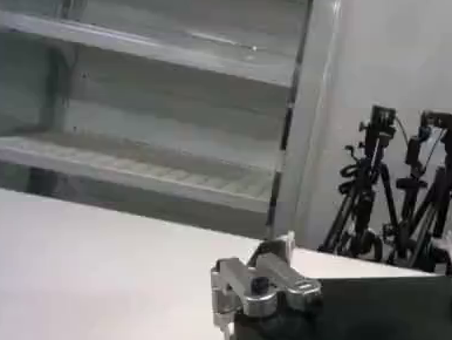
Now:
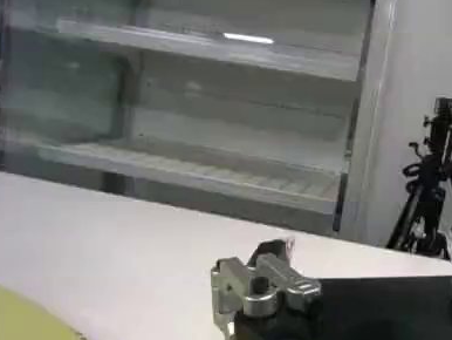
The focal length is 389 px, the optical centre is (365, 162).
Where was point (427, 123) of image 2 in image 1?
[363, 128]
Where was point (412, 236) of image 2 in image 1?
[346, 234]
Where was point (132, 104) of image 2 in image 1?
[65, 97]
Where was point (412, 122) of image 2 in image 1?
[349, 126]
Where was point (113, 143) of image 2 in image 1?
[43, 137]
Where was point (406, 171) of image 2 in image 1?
[344, 172]
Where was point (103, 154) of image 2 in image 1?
[30, 149]
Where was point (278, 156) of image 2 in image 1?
[218, 154]
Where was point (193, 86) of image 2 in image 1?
[130, 81]
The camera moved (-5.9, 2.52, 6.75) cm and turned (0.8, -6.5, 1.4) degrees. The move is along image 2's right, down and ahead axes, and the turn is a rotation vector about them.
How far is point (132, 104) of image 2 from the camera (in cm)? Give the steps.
Same point in image 1: (65, 97)
Lens distortion: too large to triangulate
Estimated depth: about 145.8 cm
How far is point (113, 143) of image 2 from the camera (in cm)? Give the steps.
Same point in image 1: (43, 137)
Lens distortion: too large to triangulate
Estimated depth: about 131.8 cm
